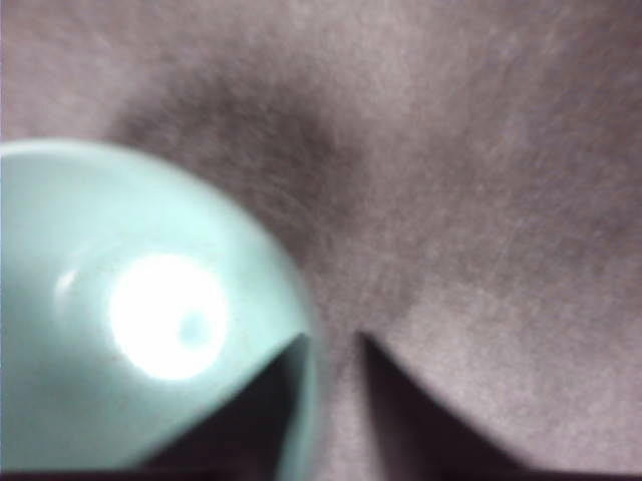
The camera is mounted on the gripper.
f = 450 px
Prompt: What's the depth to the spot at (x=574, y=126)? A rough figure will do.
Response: 13 cm

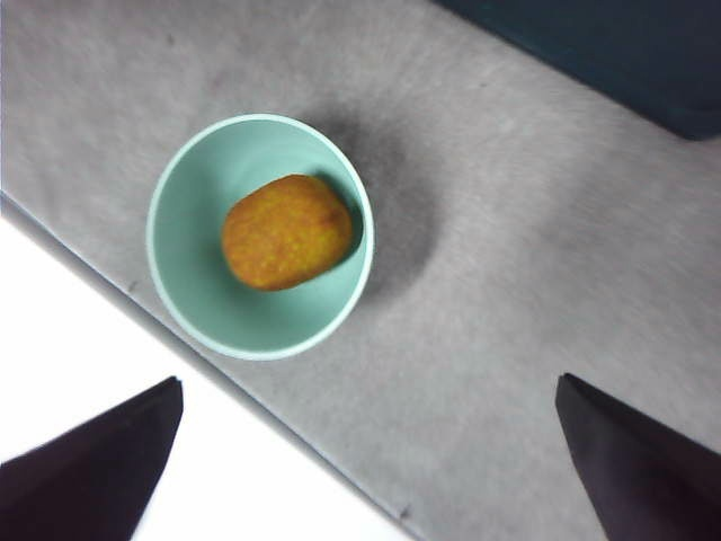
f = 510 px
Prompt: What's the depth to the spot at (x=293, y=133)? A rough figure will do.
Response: 25 cm

